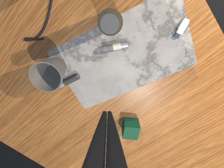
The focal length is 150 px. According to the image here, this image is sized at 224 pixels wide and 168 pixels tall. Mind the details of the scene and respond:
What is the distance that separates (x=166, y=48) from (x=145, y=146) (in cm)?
36.9

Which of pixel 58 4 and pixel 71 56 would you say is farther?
pixel 71 56

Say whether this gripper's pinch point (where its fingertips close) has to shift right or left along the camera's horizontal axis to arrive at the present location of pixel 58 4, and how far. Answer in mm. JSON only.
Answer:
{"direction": "left", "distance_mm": 122}

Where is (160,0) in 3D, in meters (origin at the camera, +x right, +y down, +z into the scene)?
(0.112, -0.195, 0.342)

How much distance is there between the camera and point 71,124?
50.4cm

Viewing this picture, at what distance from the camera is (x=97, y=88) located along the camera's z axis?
443 mm

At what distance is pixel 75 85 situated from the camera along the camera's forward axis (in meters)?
0.439

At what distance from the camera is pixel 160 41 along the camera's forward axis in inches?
15.06

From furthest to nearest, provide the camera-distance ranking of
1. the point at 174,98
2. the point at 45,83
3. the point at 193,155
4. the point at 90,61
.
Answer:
the point at 193,155, the point at 174,98, the point at 90,61, the point at 45,83

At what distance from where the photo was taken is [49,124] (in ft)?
1.657

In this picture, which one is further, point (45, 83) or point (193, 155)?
point (193, 155)

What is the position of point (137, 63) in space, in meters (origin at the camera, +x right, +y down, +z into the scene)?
(0.072, -0.057, 0.409)

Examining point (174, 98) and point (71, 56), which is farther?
point (174, 98)

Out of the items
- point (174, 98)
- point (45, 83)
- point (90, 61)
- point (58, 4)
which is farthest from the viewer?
point (174, 98)

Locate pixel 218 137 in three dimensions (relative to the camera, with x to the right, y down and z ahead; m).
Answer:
(0.387, 0.197, 0.532)

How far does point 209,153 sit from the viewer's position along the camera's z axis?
568 millimetres

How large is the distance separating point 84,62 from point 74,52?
3.9cm

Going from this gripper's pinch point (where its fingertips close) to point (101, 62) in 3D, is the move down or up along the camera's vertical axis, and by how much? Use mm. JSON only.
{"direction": "up", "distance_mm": 94}

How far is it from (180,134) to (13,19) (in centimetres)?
61.8

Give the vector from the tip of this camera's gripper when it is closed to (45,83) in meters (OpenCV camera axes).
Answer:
(-0.167, -0.035, 0.230)

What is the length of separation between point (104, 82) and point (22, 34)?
248 millimetres

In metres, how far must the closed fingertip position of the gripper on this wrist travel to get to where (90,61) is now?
0.282

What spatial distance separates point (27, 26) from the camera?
0.367 meters

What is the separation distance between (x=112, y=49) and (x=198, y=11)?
0.738ft

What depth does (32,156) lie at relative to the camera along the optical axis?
0.576 meters

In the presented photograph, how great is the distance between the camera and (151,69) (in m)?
0.416

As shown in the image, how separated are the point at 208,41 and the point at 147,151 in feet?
1.406
